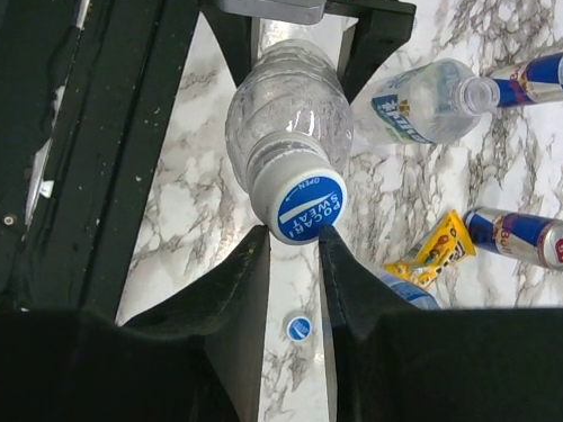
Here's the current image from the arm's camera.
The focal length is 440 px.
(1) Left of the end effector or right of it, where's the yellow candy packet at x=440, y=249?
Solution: right
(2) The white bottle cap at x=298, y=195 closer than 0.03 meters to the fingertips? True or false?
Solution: true
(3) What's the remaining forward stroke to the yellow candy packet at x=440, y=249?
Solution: 0.187 meters
